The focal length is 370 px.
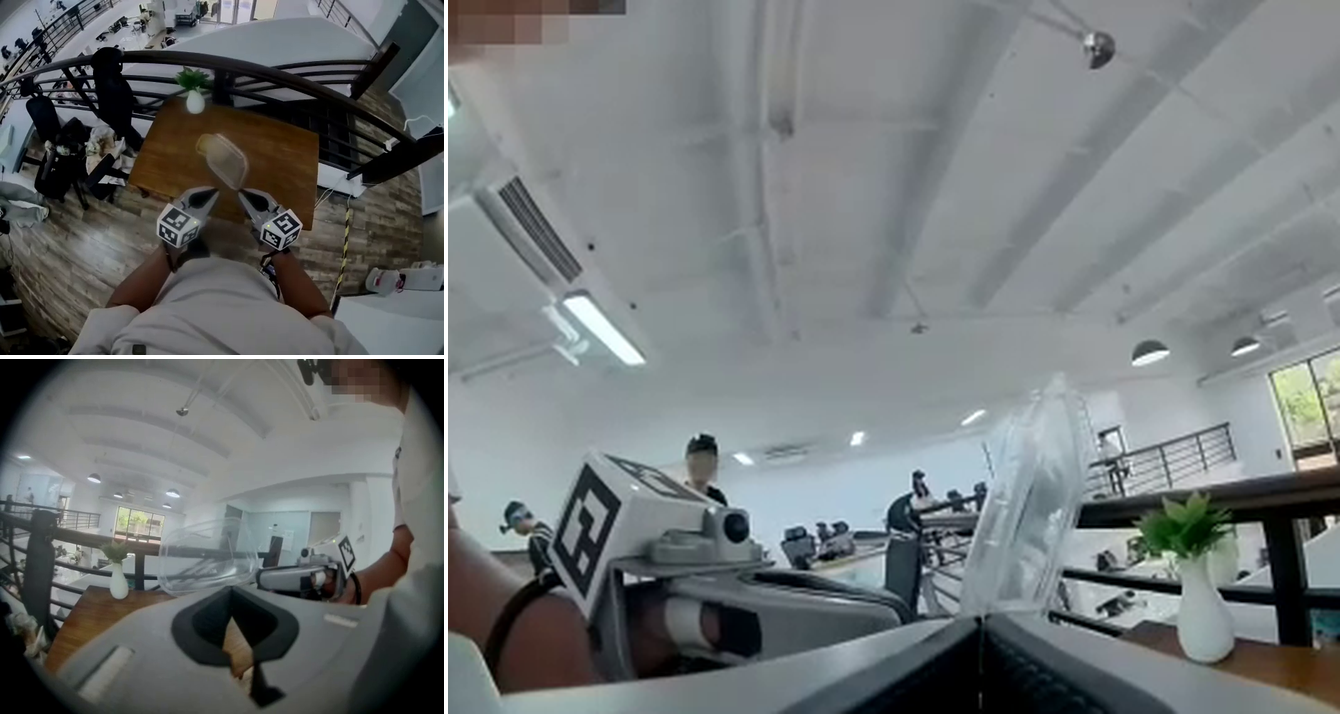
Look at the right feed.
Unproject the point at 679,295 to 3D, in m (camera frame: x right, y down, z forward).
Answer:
(-2.261, -0.697, 3.919)

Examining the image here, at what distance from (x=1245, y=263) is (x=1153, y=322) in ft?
6.316

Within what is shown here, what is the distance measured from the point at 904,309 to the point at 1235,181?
4.387 metres

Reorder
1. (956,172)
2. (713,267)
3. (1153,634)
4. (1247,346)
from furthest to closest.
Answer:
(1247,346) > (713,267) > (956,172) > (1153,634)

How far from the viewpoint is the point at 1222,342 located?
5.204 m

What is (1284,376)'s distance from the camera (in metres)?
4.039

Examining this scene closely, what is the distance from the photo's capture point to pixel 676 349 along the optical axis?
15.796ft

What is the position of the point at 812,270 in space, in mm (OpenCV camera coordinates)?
(-898, -950, 4252)

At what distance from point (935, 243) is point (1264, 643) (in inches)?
170.65

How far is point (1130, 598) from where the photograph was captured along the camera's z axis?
390.8 centimetres

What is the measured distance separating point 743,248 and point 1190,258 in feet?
18.792

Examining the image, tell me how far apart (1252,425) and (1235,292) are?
7.525ft

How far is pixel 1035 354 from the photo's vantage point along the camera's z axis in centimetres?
552.9

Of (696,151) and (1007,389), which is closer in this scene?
(696,151)

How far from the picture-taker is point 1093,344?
563.1 centimetres

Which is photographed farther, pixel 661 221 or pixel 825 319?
pixel 825 319

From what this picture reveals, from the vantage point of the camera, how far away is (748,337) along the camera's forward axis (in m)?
5.028

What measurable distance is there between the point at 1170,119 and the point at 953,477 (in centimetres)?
505.0

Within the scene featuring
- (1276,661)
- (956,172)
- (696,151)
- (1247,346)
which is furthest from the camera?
(1247,346)

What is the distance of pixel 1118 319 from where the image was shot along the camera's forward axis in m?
5.657

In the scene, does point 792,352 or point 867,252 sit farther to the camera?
point 792,352

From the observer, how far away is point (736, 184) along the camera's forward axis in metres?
2.759

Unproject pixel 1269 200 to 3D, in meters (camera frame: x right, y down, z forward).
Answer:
(4.493, -2.298, 3.227)
